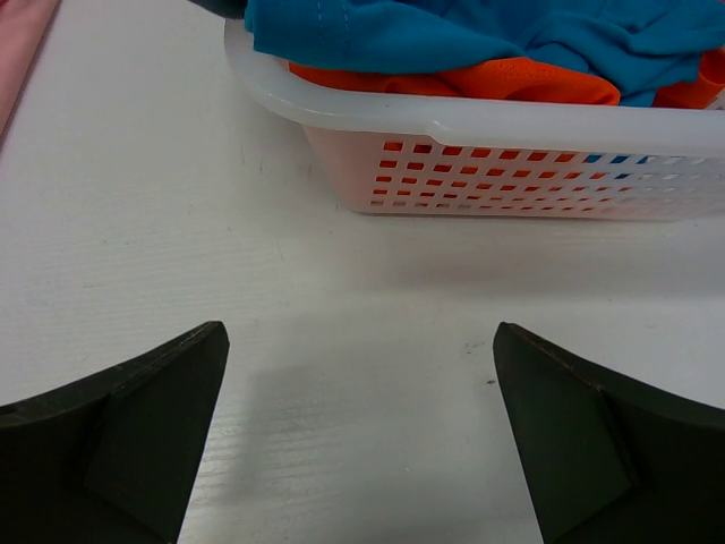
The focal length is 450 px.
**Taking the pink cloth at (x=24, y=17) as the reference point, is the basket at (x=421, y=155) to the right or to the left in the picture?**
Right

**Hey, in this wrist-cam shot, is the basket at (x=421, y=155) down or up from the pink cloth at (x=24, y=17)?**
Down

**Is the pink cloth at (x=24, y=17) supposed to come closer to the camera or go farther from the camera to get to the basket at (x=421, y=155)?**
Closer

